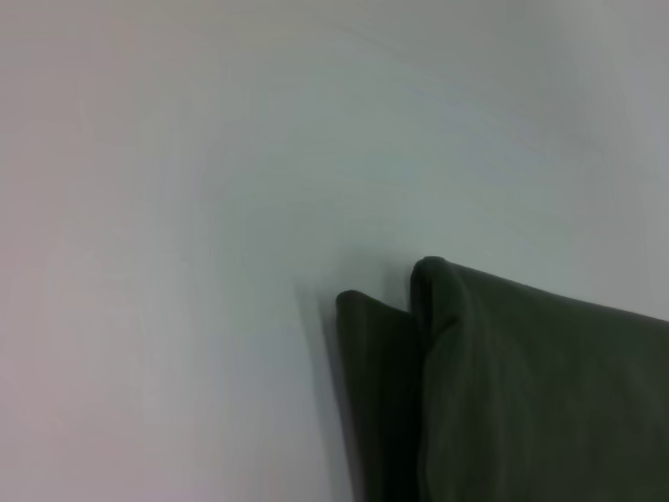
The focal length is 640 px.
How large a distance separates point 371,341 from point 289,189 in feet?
0.249

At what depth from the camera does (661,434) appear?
0.299 meters

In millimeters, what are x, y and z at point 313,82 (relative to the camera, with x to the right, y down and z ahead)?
(-7, -89, 327)

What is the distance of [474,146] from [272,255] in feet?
0.602

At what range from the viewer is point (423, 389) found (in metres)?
0.235

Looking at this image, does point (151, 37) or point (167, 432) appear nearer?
point (167, 432)

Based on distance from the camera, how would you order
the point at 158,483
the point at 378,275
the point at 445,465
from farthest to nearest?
the point at 378,275, the point at 445,465, the point at 158,483

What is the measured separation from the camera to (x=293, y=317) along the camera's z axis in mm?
239

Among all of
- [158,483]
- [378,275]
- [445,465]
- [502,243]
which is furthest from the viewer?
[502,243]

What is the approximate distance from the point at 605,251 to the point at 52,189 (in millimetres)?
325

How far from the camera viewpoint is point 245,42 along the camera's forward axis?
1.029 feet

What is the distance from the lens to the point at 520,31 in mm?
524

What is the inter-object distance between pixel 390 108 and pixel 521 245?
104 mm

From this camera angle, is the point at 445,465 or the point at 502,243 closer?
the point at 445,465

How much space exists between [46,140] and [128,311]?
0.069m

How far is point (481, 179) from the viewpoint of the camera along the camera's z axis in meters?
0.366

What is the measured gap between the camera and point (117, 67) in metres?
0.258

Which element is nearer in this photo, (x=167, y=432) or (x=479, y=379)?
(x=167, y=432)

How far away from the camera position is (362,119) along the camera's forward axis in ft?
1.094

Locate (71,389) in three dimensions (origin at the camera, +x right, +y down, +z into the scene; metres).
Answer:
(-0.072, 0.038, 0.182)

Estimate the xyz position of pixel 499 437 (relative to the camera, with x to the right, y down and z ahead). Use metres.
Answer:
(0.063, 0.067, 0.235)

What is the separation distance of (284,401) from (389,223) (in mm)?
113

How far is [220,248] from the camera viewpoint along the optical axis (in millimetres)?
237
